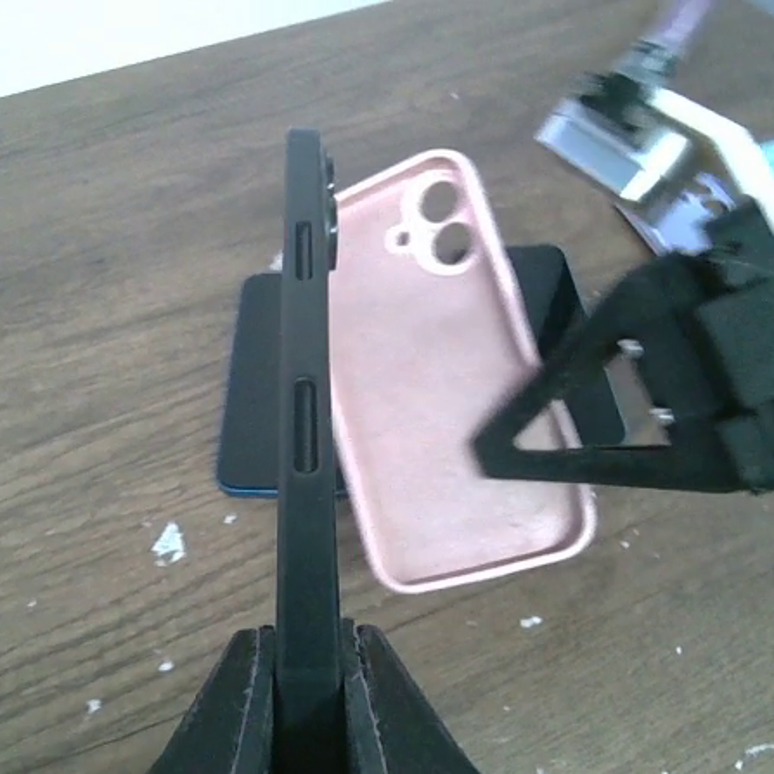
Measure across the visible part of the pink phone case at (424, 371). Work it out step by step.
Physical size ≈ 15.0 cm
Opposite edges: (358, 184), (497, 575)
Size in the image = √((497 − 358)² + (575 − 184)²) = 415 px
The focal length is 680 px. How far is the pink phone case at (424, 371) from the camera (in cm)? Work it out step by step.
Depth = focal length × physical size ÷ size in the image = 680 × 15.0 ÷ 415 = 24.6 cm
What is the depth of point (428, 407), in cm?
24.4
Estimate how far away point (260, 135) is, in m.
0.509
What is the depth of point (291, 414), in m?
0.099
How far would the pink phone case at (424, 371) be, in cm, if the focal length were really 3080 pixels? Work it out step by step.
Depth = focal length × physical size ÷ size in the image = 3080 × 15.0 ÷ 415 = 111.3 cm
